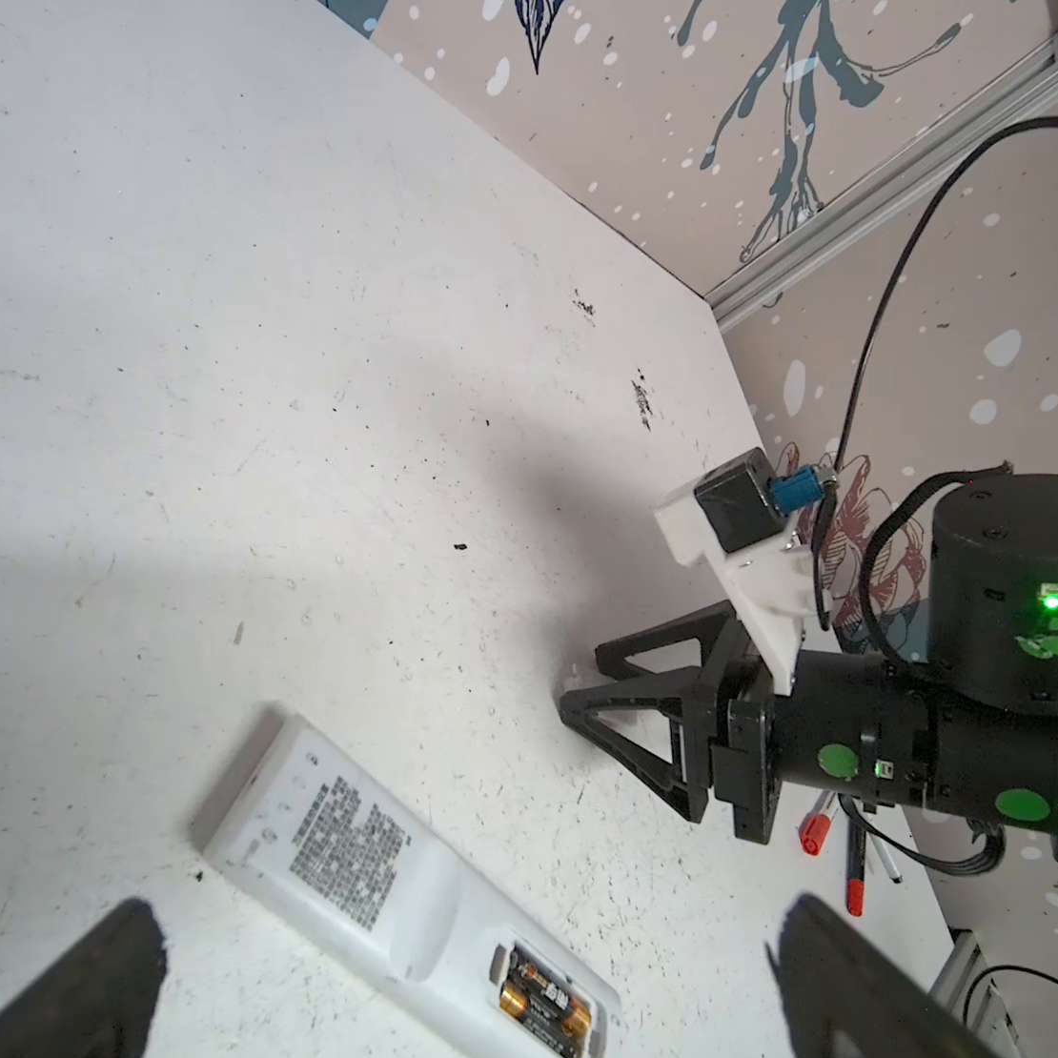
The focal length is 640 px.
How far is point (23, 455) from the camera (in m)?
0.204
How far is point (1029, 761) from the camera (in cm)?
23.1
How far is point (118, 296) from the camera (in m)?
0.248
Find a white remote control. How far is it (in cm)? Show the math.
Location: (314, 844)
Endpoints: (385, 993), (481, 876)
Size in pixels = √((481 − 385)² + (993 − 876)²) = 151 px
Real size ≈ 4.9 cm
Distance from the camera = focal length × real size / size in pixels = 640 × 4.9 / 151 = 20.8 cm
